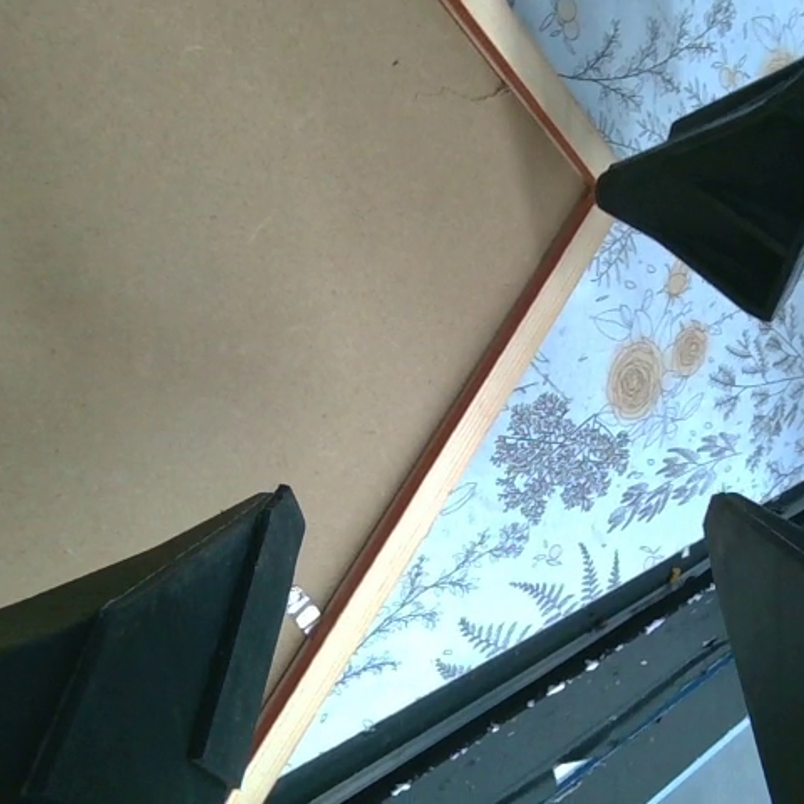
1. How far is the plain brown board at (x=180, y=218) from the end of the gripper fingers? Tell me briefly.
12.8 centimeters.
